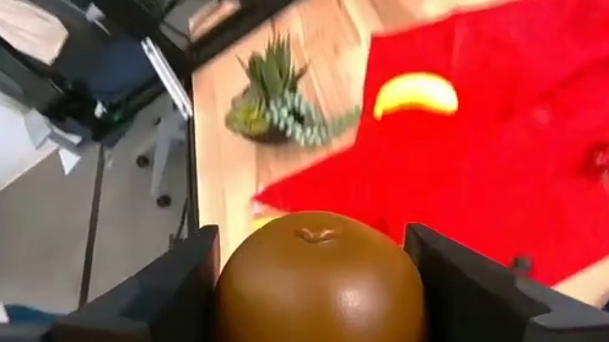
farther from lens, the surface at 562,74 or the surface at 226,9	the surface at 226,9
the surface at 518,124 camera depth	15.0 inches
sensor-to-surface at 562,320 distance	2.3 inches
the surface at 170,218 camera range	76.3 inches
the surface at 57,57 vs the surface at 585,309 nearer	the surface at 585,309
